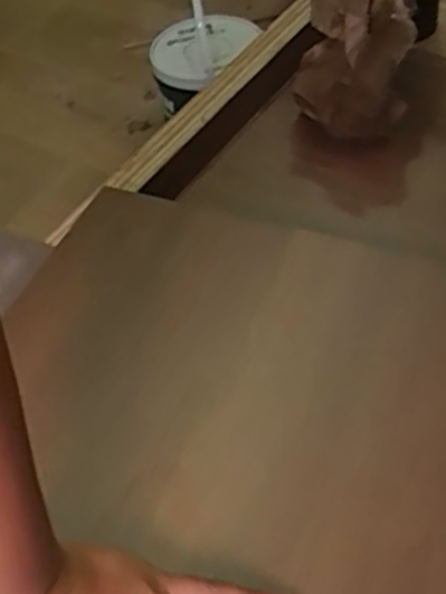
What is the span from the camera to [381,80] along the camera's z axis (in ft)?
2.121

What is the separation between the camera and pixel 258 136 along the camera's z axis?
73.8cm

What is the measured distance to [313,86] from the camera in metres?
0.699

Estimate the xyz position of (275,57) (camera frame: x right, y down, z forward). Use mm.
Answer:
(52, -238, 767)

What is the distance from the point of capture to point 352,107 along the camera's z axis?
0.676 metres

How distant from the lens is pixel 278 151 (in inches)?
28.66

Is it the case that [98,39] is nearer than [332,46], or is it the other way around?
[332,46]

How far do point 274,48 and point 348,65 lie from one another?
12.7cm

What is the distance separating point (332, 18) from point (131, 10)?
112.6 centimetres

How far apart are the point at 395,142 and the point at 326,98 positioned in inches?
3.26

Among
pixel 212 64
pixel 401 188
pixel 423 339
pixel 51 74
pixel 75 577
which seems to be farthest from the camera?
pixel 51 74

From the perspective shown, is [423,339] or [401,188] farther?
[401,188]

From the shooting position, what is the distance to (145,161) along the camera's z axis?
2.363 ft

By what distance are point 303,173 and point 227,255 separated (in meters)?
0.146

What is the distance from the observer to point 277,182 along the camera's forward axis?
699 mm

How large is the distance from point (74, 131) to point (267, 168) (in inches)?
32.43

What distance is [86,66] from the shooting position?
5.185ft

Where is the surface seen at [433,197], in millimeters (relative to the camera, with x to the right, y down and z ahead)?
(180, -86, 673)

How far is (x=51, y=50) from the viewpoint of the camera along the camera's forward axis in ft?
5.450

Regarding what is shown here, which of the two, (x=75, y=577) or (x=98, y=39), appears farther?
(x=98, y=39)

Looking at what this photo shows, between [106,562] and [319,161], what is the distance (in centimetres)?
42.3

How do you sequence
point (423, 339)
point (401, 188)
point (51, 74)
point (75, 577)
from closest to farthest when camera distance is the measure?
point (75, 577) → point (423, 339) → point (401, 188) → point (51, 74)

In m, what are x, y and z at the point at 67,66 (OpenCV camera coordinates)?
(-0.322, -0.478, 1.601)
